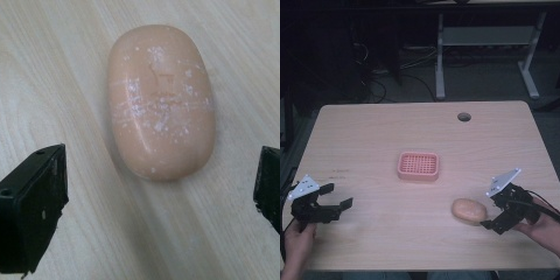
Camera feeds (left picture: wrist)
Query: the spot at pixel (127, 150) further than 7 cm from cam
Return JSON.
Result: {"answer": true}
Query: the soap at (161, 99) further than 30 cm from cam
Return JSON.
Result: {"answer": false}
Query: the spot at pixel (230, 55) further than 10 cm from cam
Return JSON.
Result: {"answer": true}
Query: the spot at pixel (113, 214) further than 30 cm from cam
Return JSON.
Result: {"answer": false}
Query: the spot at pixel (116, 195) further than 10 cm from cam
Return JSON.
Result: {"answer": true}
Query: the spot at pixel (161, 117) further than 9.5 cm from cam
Return JSON.
Result: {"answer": true}
Query: Measure the soap at (161, 99) to the spot at pixel (243, 202), straight line. Report lengths in centimeters. Round it. Return JSON.
Result: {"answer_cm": 8}
